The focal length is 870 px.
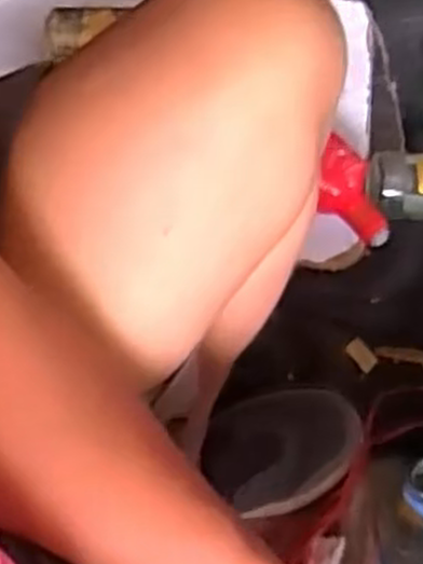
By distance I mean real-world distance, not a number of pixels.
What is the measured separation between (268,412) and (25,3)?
1.813ft

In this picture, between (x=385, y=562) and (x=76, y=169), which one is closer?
(x=76, y=169)

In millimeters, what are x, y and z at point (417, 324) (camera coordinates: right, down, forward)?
(208, 43, 863)

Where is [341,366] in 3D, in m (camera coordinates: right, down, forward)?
(0.128, 0.083, 0.844)

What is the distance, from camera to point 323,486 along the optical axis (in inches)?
30.66

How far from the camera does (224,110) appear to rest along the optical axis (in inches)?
15.80

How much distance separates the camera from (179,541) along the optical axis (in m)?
0.414

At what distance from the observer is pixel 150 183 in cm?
40.2

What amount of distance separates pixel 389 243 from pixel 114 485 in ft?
1.805

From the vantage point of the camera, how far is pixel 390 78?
0.960 metres

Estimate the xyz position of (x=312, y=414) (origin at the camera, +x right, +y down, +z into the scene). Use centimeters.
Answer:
(9.3, 12.2, 79.0)

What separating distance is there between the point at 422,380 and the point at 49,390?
1.794 ft

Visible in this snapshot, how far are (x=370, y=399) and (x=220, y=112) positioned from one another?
49.5cm

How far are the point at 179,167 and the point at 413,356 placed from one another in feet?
1.686

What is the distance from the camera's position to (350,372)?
842 mm

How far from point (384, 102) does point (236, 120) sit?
1.965 feet

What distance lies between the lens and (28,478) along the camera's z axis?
36.8 cm

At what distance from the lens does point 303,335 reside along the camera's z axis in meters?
0.854

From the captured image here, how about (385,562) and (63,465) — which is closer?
(63,465)

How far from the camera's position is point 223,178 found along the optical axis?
41.0cm
